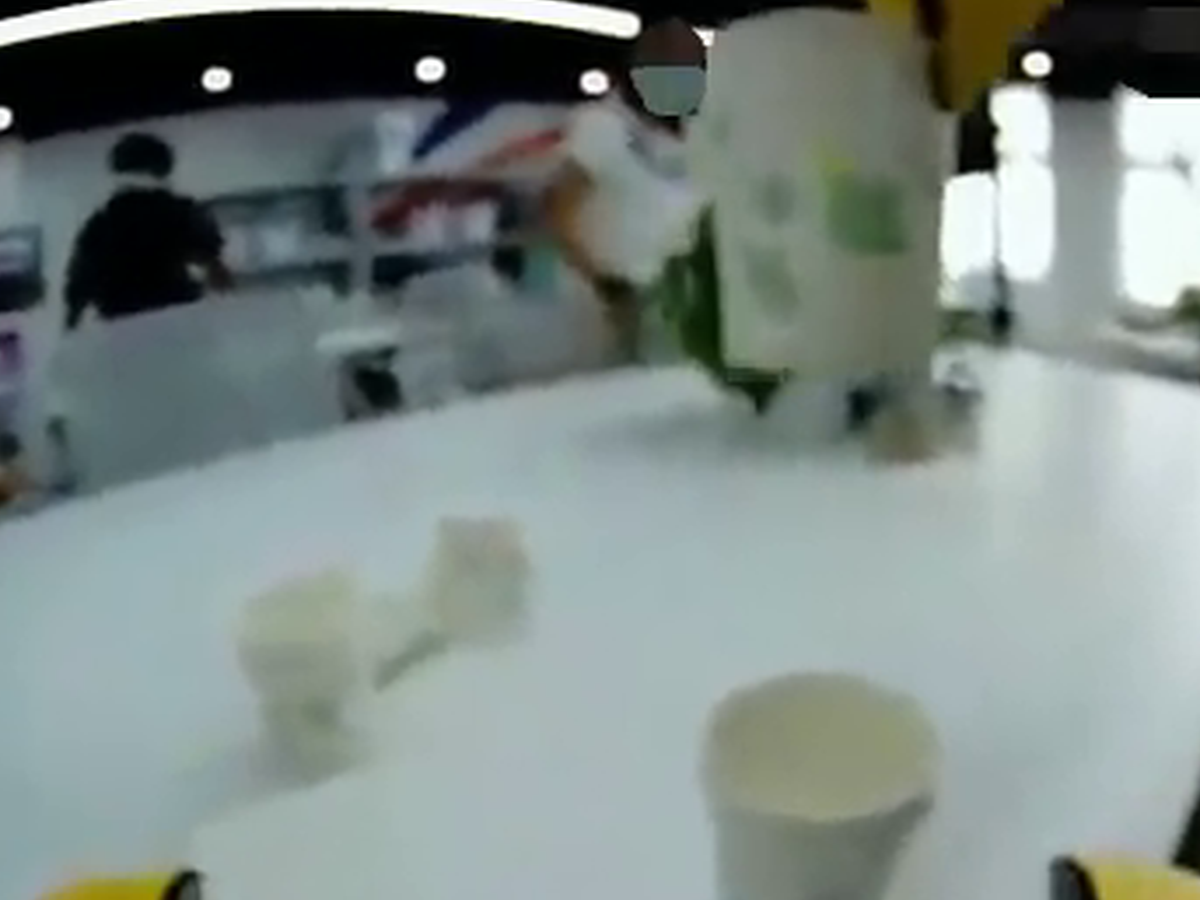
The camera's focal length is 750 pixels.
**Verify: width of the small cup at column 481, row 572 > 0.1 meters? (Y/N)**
N

